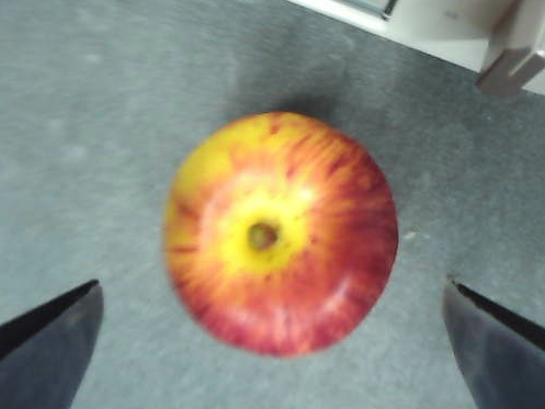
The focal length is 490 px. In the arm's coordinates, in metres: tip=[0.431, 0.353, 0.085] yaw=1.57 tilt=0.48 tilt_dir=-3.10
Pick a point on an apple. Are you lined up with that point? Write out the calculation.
Apple: at (282, 224)
Where the gripper would land: (279, 293)
Gap right in the picture ≈ 0.001 m
Gap up in the picture ≈ 0.018 m
Picture right, in the arm's axes = (cos(yaw), sin(yaw)) = (cos(1.57), sin(1.57)) = (0.001, 1.000)
Picture up, in the arm's axes = (-sin(yaw), cos(yaw)) = (-1.000, 0.001)
Move = gap right × picture right + gap up × picture up = 0.001 × (0.001, 1.000) + 0.018 × (-1.000, 0.001) = (-0.018, 0.001) m
Goal = tip + move = (0.431, 0.353) + (-0.018, 0.001) = (0.413, 0.354) m
Distance to move = √((-0.018)² + 0.001²) = 0.018 m
Lined up (within 0.02 m)? 0.018 < 0.02, so yes
